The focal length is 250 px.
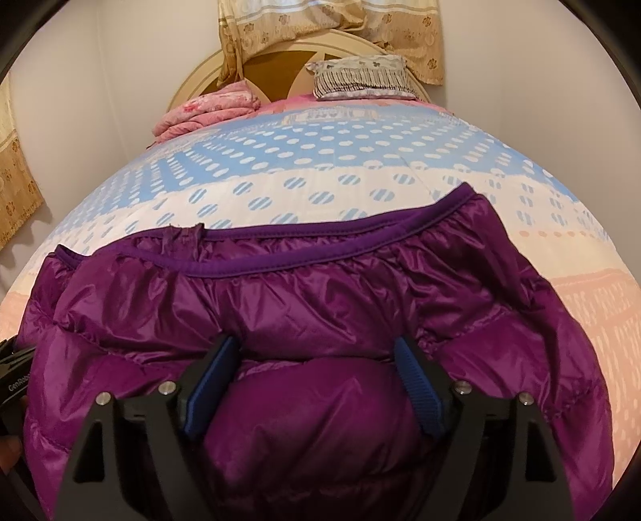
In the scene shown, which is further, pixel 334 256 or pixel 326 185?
pixel 326 185

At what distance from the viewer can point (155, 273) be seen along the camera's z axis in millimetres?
121

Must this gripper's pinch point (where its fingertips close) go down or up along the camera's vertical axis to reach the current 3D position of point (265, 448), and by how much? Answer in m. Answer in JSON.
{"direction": "down", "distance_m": 0.019}

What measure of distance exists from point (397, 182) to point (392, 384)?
0.866 ft

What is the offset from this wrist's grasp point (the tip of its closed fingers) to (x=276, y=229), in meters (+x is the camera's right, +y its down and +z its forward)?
(-0.021, -0.061, 0.003)

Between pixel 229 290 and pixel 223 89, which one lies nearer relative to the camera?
pixel 229 290

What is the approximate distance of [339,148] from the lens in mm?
397

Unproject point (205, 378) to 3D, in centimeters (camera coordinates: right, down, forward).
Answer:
(-3.7, 3.6, 7.4)

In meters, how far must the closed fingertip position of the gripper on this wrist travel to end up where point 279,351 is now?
0.029

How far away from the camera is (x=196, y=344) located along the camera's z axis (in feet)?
0.357

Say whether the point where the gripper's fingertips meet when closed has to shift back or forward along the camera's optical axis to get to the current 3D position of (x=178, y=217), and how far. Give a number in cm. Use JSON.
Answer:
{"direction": "forward", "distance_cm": 15.8}

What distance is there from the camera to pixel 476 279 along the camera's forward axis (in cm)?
11.4

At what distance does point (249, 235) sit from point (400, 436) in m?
0.120

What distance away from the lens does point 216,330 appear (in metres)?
0.110

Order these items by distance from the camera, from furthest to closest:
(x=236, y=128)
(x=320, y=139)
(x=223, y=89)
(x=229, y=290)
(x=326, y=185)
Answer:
(x=223, y=89)
(x=236, y=128)
(x=320, y=139)
(x=326, y=185)
(x=229, y=290)

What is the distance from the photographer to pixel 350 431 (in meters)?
0.070

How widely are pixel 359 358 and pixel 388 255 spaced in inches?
1.98

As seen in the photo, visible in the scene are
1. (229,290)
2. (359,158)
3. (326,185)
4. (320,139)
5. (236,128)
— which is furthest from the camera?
(236,128)

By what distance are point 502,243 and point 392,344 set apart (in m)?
0.083

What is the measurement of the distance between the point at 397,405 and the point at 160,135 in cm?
145.2

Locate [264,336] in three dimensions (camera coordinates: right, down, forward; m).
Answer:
(-0.021, 0.027, 0.104)

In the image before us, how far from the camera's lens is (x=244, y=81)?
1.136 meters

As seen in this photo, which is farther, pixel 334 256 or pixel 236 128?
pixel 236 128

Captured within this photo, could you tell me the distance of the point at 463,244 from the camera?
4.32 inches

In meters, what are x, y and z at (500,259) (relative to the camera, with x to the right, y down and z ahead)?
(0.102, -0.008, 0.106)

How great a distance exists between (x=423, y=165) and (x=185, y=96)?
68.17 inches

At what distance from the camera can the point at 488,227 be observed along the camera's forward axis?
10.7 centimetres
